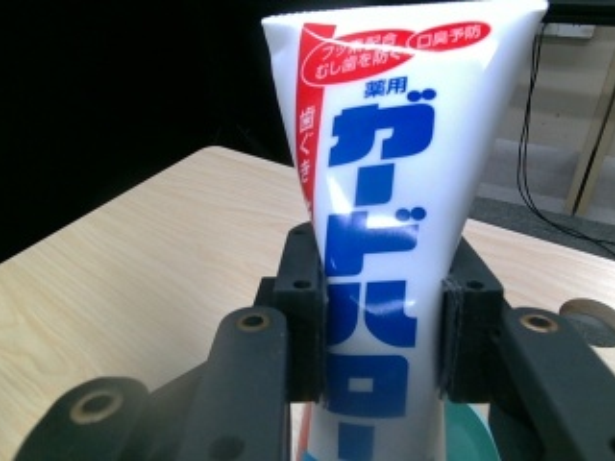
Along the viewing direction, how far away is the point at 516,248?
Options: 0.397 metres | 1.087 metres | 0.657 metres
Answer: 0.397 metres
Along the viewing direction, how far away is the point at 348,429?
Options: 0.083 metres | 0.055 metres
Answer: 0.083 metres
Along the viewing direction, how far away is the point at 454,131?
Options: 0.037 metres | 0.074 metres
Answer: 0.074 metres
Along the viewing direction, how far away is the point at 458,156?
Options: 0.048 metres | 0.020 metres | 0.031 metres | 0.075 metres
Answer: 0.075 metres
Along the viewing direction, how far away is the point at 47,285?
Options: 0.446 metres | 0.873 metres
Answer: 0.446 metres
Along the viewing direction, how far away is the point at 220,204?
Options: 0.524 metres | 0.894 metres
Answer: 0.524 metres
